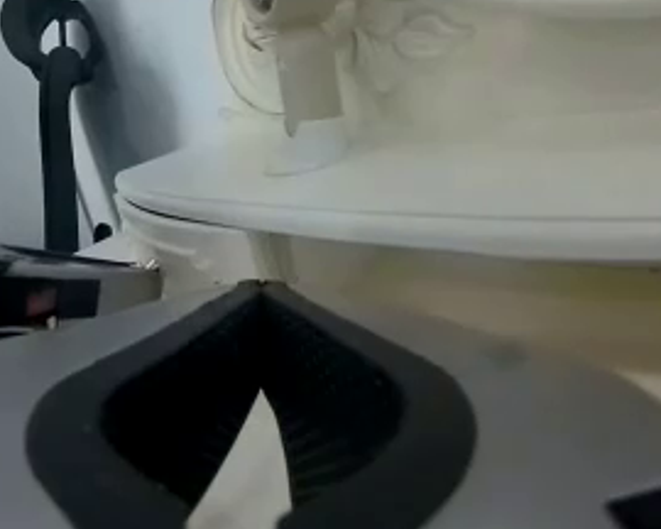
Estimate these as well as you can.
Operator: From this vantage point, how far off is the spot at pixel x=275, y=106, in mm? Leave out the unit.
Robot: 284
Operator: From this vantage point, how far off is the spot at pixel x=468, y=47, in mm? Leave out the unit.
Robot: 184
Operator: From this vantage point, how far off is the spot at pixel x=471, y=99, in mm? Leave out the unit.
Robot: 203
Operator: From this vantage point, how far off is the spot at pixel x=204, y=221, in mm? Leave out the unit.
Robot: 190
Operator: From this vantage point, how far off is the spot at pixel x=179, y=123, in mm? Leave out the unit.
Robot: 460
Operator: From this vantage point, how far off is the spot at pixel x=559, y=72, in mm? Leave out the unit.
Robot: 167
